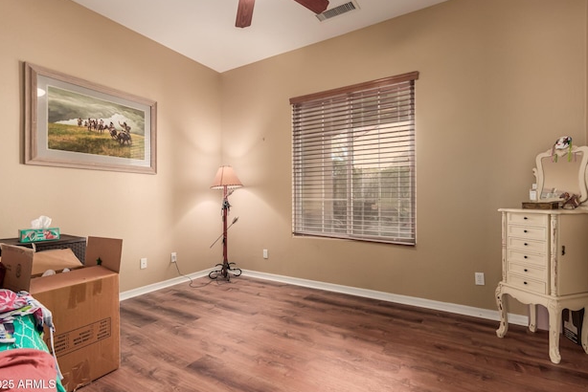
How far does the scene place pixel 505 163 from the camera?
102 inches

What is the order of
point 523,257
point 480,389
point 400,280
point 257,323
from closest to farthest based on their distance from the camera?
1. point 480,389
2. point 523,257
3. point 257,323
4. point 400,280

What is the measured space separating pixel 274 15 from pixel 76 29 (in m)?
1.87

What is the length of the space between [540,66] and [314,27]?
6.89 ft

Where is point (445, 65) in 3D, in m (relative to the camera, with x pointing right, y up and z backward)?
(1.42, 1.23, -2.84)

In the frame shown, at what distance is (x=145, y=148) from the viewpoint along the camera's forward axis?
3.43 m

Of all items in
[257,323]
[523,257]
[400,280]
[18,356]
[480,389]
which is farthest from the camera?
[400,280]

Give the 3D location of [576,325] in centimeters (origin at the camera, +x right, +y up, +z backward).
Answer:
(206, -95, -219)

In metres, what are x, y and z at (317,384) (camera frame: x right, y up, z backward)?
(0.14, -1.10, -1.75)

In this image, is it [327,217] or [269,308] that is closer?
[269,308]

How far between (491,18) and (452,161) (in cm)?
126

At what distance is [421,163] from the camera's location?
9.68ft

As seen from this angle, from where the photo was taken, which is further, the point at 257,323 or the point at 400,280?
the point at 400,280

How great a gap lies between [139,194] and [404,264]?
295cm

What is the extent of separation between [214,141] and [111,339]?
9.69 feet

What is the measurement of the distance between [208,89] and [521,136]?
12.0ft

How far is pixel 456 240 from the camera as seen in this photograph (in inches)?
110

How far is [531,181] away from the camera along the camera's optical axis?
8.14ft

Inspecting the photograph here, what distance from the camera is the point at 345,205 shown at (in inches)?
136

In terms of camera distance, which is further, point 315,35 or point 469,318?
point 315,35

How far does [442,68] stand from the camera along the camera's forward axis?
112 inches

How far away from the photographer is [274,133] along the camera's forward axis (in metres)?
3.91

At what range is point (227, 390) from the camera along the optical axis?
1.70 meters
